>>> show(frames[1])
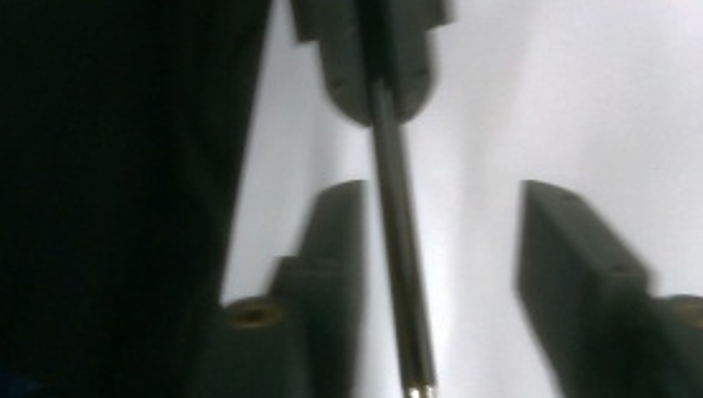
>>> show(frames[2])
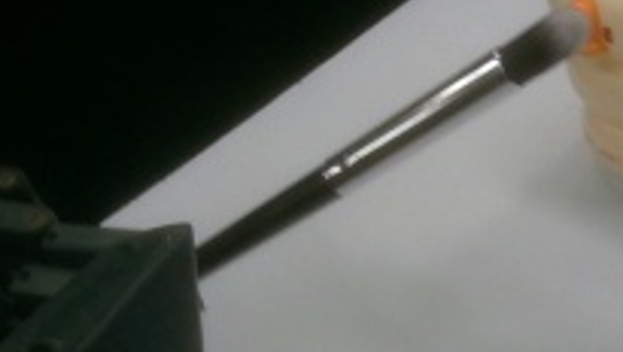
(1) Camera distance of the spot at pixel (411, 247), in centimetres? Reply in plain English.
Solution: By my estimate, the spot at pixel (411, 247) is 31.2 cm from the camera.
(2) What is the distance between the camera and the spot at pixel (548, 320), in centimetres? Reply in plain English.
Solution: The estimated depth of the spot at pixel (548, 320) from the camera is 24.4 cm.
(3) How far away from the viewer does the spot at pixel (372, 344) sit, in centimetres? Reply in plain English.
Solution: Along the camera's viewing axis, the spot at pixel (372, 344) is 27.9 cm out.
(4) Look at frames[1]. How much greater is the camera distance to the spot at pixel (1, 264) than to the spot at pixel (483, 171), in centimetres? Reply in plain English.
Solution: The extra depth of the spot at pixel (1, 264) over the spot at pixel (483, 171) is 2.7 cm.
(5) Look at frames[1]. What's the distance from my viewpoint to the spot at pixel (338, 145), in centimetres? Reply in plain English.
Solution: The spot at pixel (338, 145) has a depth from the camera of 18.1 cm.
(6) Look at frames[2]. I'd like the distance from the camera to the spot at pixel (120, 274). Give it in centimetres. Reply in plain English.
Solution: The spot at pixel (120, 274) appears at a camera distance of 8.6 cm.
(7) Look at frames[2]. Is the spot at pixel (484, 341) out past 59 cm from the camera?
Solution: Nope.
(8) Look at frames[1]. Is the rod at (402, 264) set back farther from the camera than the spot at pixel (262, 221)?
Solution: Nope.
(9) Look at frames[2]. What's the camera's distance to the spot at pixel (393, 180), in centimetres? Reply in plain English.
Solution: Looking through the camera, the spot at pixel (393, 180) is about 35.6 cm away.
